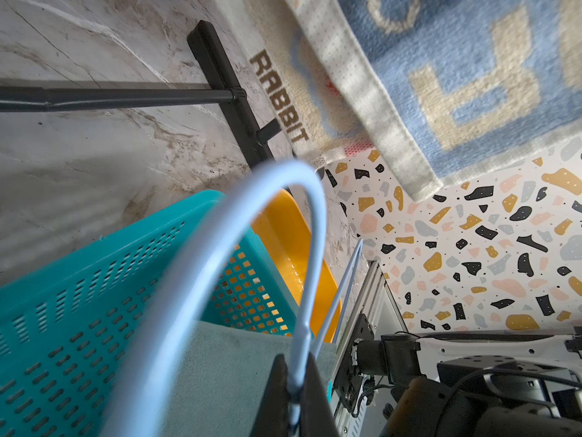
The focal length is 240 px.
how far between point (427,412) and point (232,56)
(Unit: cm) Round it.

57 cm.

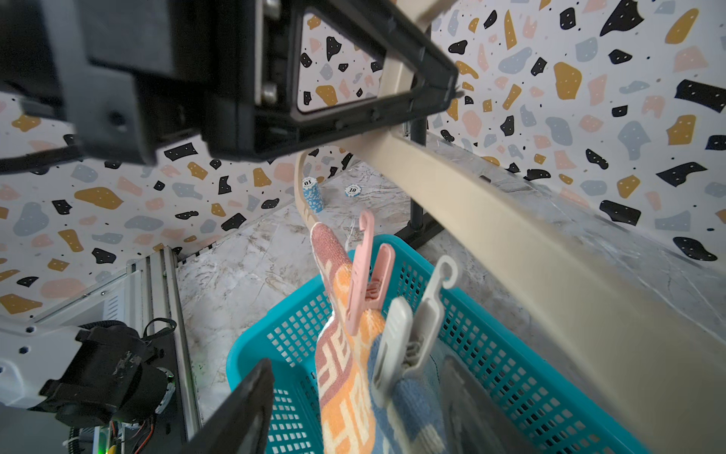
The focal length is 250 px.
how far between point (282,225) and point (189,232)
(Unit: cm) Round it.

23 cm.

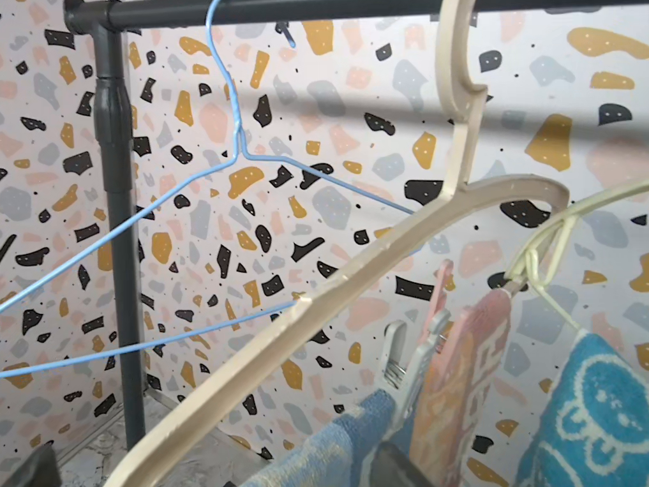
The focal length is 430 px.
how far between point (403,50) and point (328,186)
(Unit: cm) Round it.

19 cm.

